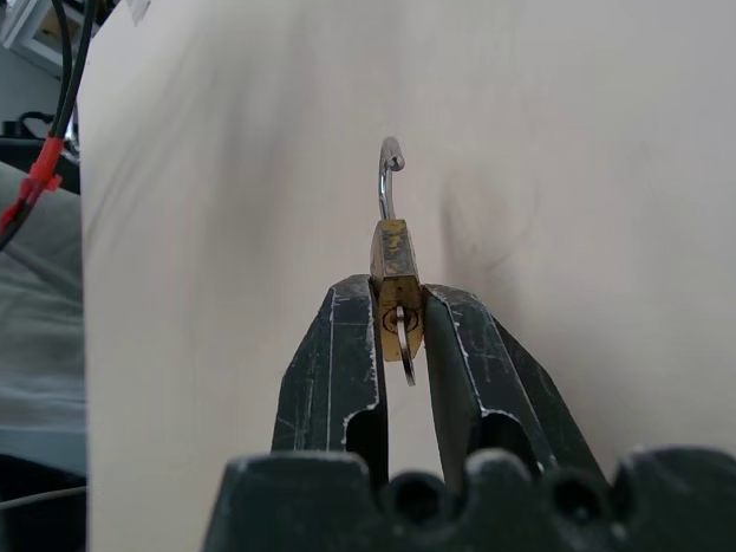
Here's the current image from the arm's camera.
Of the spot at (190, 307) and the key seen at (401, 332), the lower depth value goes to the key seen at (401, 332).
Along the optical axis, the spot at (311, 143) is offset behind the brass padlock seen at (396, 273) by 93 millimeters.
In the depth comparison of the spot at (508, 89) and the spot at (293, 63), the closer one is the spot at (508, 89).
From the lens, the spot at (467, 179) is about 135 millimeters away.
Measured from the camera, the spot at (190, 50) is 302 millimeters away.
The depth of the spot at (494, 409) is 63 millimeters.
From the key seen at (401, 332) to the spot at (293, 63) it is 164 millimeters.
